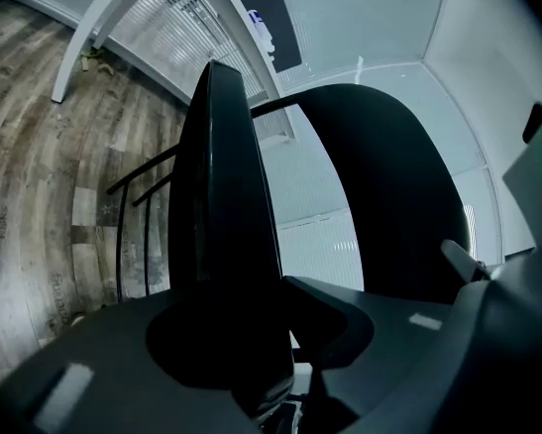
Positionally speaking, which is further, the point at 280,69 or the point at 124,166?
the point at 280,69

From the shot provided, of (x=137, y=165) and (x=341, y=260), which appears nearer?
(x=137, y=165)

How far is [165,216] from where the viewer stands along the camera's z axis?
678 mm

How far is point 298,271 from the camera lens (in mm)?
1027

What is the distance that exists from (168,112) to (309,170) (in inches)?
43.28

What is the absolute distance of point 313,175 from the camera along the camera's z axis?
3.344 ft

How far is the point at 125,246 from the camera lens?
45.2 cm

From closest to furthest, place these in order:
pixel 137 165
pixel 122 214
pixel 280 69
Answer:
pixel 122 214, pixel 137 165, pixel 280 69

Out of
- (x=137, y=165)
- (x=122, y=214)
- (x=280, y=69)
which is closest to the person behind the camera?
(x=122, y=214)

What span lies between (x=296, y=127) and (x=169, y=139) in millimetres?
937

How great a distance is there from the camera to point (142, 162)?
22.77 inches

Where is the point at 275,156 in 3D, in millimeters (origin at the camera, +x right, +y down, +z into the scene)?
(43, -474, 1113)

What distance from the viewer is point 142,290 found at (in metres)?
0.480

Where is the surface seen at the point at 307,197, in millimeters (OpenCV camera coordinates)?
(255, -132, 1028)

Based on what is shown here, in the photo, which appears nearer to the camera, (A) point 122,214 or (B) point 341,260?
(A) point 122,214

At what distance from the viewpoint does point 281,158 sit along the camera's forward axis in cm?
109.8

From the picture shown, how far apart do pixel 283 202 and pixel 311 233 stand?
0.954 ft

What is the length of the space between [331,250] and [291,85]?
139.6 centimetres

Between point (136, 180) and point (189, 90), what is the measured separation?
3.121ft

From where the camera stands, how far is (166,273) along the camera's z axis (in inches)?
24.32

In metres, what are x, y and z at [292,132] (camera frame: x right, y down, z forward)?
(0.152, -0.555, 0.900)

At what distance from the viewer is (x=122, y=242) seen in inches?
17.49

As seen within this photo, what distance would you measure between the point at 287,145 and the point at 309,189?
39.4 centimetres
